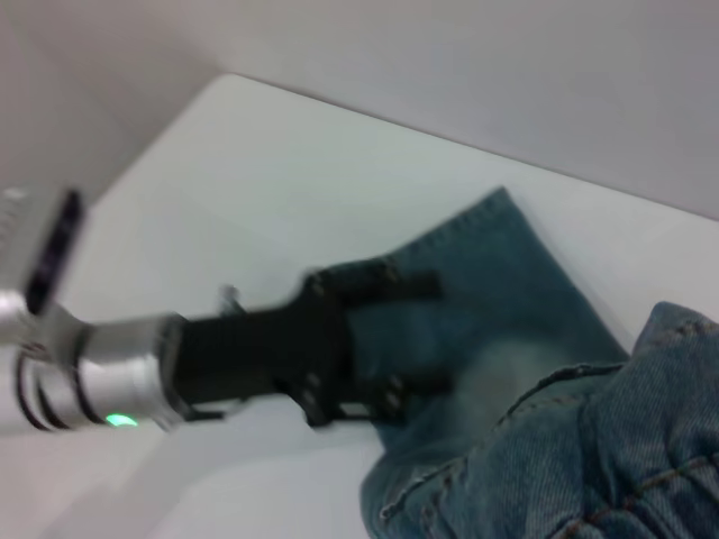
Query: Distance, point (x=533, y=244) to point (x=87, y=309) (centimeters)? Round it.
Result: The distance is about 47 cm.
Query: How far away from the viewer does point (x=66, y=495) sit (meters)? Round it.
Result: It's about 0.59 m away.
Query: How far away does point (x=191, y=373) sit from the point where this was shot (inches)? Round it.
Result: 15 in, roughly.
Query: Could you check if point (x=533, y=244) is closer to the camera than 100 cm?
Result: Yes.
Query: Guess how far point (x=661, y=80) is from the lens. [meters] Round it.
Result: Close to 0.37 m.
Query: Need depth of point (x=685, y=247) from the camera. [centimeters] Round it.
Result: Around 46 cm.
